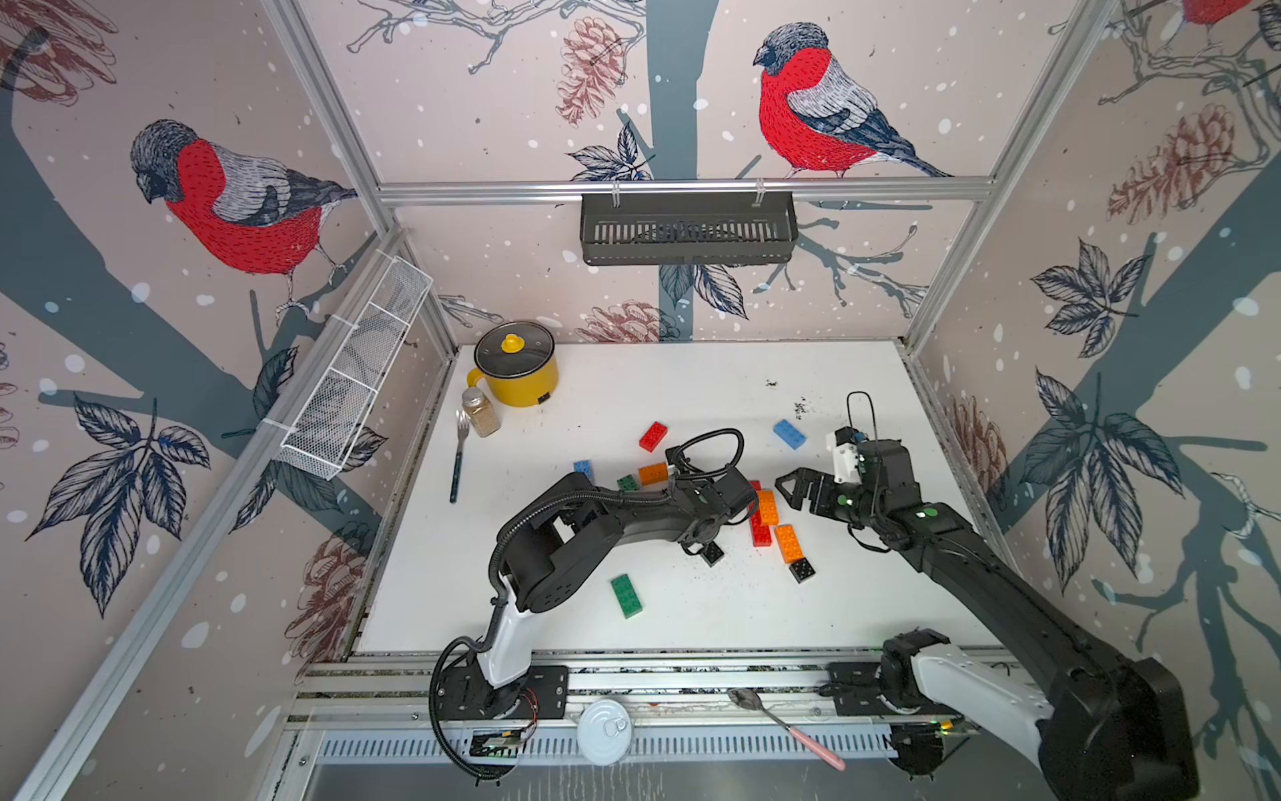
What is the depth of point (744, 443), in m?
0.791
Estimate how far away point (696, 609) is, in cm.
83.3
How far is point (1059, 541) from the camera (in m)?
0.804
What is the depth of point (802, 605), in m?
0.839
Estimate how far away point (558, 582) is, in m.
0.494
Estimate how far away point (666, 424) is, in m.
1.069
